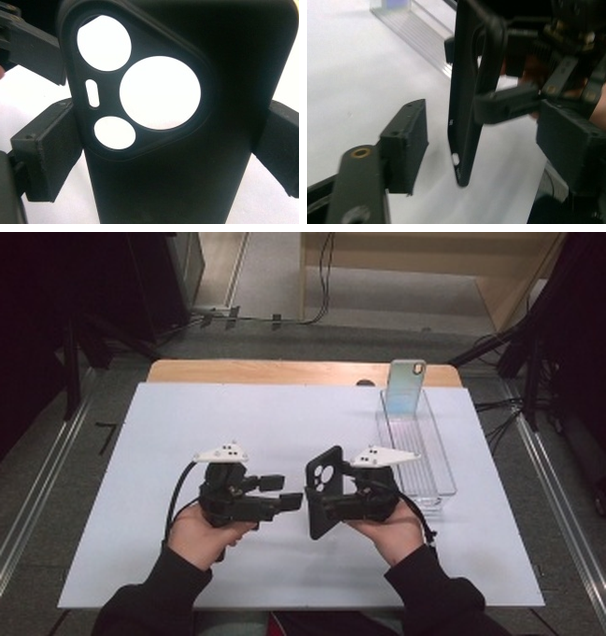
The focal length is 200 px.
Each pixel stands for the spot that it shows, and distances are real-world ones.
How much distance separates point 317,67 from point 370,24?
0.133 metres

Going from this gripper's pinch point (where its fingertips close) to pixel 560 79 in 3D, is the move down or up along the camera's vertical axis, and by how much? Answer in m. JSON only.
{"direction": "up", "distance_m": 0.029}

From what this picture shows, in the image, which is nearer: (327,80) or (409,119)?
(409,119)

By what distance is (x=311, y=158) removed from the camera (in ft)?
0.630

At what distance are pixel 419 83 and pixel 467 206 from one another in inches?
7.38

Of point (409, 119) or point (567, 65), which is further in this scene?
point (567, 65)

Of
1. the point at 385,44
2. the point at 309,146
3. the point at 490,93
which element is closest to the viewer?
the point at 490,93

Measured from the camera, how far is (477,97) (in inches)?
4.76

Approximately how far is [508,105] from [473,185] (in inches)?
6.35

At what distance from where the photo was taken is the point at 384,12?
0.375 m

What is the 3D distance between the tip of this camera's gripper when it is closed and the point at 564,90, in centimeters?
6.6

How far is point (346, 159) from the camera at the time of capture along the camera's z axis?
0.067 m

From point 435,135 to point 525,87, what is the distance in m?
0.168

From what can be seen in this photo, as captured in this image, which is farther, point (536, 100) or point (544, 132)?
point (536, 100)

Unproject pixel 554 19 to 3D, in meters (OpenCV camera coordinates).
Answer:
(0.087, -0.081, 0.175)

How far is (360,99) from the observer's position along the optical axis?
0.253 meters

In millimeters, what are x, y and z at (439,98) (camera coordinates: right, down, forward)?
(-26, -21, 315)

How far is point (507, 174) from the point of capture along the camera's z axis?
0.286 meters

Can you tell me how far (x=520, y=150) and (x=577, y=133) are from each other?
0.264m

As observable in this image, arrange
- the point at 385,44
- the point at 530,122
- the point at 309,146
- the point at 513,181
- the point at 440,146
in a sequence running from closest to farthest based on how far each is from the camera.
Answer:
1. the point at 309,146
2. the point at 440,146
3. the point at 513,181
4. the point at 385,44
5. the point at 530,122

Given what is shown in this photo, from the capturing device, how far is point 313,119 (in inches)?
8.45

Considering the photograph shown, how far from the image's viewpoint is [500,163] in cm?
29.2

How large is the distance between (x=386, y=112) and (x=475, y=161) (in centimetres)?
13.4

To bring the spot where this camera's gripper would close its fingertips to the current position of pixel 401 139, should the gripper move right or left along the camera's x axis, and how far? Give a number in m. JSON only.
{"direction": "left", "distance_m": 0.032}

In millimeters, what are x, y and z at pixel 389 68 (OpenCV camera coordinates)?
(-100, -65, 306)

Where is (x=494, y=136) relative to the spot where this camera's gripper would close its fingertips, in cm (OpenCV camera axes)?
(4.7, 3.3, 20.6)

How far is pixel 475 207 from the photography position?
235mm
